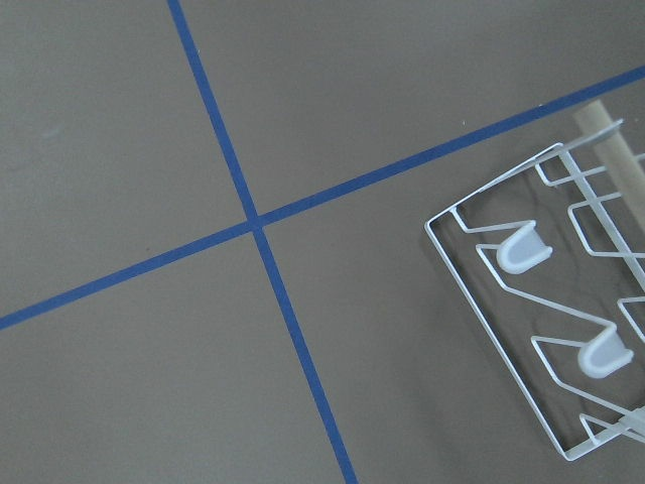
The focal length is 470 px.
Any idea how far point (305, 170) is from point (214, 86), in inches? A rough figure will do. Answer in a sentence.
That's roughly 4 in.

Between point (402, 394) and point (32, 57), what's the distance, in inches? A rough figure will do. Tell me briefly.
Close to 18 in.

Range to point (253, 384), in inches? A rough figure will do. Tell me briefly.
About 16 in.

